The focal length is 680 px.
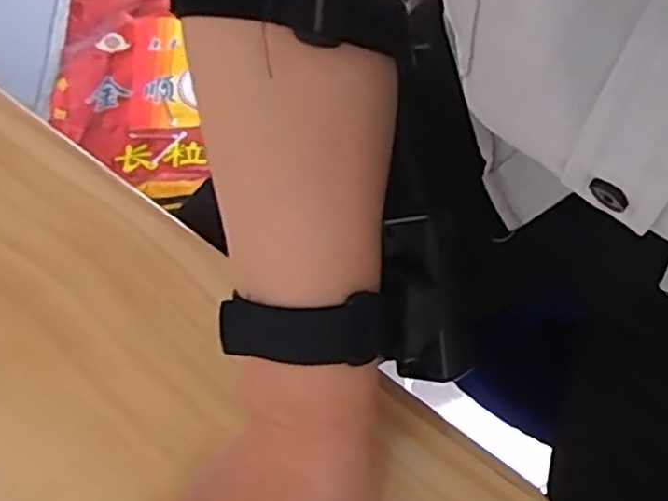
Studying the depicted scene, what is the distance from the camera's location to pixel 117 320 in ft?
1.165

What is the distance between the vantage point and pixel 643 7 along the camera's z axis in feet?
0.523

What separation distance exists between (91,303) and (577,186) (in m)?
0.258

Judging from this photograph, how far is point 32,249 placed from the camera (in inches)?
15.61

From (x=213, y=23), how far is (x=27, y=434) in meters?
0.218

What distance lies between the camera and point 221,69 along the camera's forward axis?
23.2 cm

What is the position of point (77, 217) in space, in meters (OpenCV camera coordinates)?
(-0.131, -0.013, 0.400)

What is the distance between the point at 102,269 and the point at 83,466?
101 mm

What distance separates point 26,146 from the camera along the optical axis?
0.439 m

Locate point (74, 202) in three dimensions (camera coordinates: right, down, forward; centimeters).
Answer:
(-13.5, -2.1, 40.7)

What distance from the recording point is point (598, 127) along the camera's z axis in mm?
173

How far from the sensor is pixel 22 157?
0.437 m

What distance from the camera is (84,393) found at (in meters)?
0.343

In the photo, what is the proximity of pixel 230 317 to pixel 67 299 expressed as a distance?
144 mm

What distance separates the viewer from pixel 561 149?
185 mm

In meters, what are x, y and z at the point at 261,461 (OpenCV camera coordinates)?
(-0.026, 0.083, 0.264)
